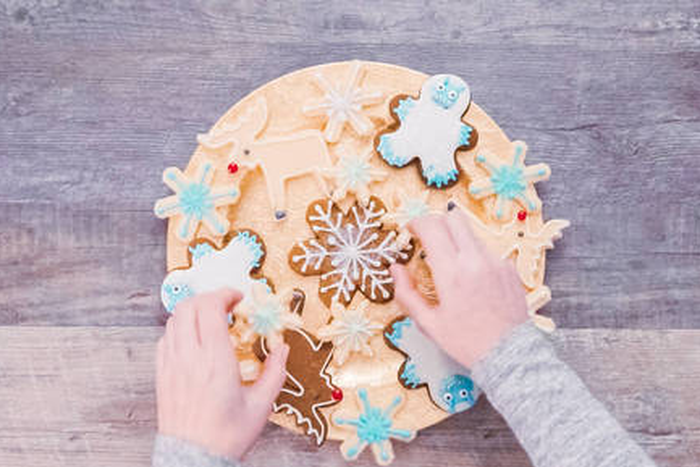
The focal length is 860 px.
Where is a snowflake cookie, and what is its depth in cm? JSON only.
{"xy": [350, 252], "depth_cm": 75.1}
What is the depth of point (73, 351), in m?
0.782
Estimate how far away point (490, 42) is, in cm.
79.0
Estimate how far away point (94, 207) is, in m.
0.785
